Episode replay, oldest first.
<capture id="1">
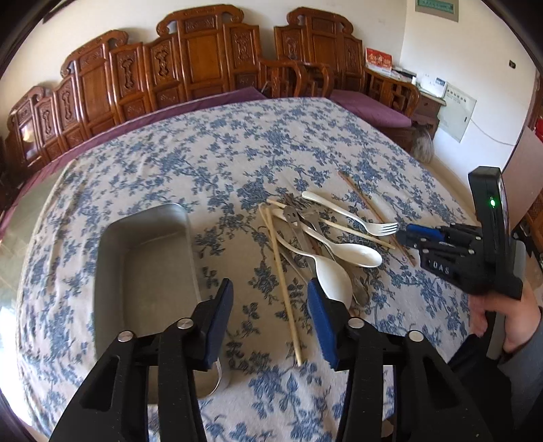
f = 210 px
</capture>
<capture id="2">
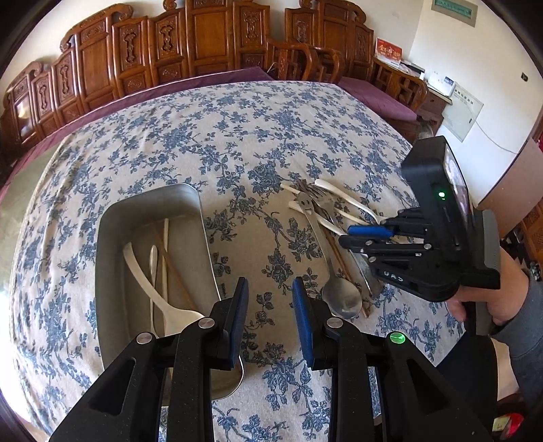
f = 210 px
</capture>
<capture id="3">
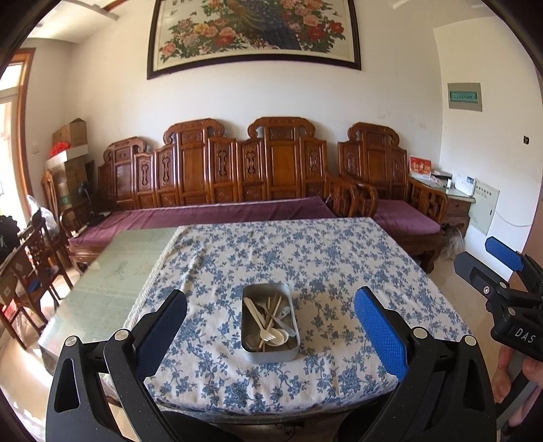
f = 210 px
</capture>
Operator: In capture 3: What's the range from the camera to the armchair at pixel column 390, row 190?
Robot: approximately 1626 mm
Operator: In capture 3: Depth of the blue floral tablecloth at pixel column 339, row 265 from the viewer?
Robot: approximately 698 mm
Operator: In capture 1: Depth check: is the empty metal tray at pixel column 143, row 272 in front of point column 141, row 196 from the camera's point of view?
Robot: yes
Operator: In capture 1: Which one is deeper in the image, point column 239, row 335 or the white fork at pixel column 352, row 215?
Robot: the white fork at pixel column 352, row 215
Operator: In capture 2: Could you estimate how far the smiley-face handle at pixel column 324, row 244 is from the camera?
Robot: approximately 248 mm
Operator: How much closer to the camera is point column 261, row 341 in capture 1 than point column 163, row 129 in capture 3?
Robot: 1261 mm
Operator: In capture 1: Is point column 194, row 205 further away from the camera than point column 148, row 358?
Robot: yes
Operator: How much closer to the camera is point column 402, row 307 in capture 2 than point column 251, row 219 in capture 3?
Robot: 1103 mm
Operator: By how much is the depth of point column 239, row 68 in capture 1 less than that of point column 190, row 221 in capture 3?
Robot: 348 mm
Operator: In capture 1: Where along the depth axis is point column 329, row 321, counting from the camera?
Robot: approximately 83 mm
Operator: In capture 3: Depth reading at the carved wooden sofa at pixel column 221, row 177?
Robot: approximately 1567 mm
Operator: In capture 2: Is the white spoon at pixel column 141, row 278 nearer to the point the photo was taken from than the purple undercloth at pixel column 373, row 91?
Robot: yes
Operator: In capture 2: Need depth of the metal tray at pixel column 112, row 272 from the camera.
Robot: approximately 178 mm
